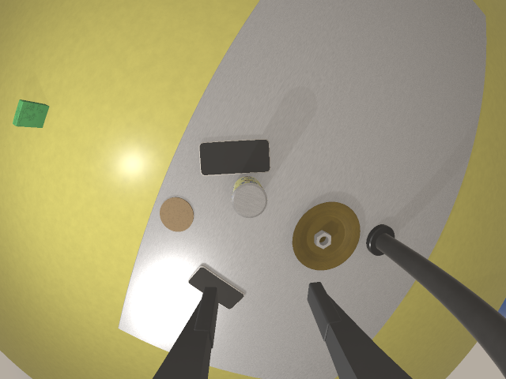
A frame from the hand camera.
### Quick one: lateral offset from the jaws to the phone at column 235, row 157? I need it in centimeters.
left by 2.9 centimeters

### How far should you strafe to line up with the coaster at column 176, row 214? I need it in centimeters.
left by 17.2 centimeters

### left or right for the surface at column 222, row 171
left

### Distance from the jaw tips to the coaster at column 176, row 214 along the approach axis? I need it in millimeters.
409 millimeters

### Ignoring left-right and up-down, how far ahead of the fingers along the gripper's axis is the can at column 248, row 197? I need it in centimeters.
29.5 centimeters

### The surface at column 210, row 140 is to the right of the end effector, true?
no

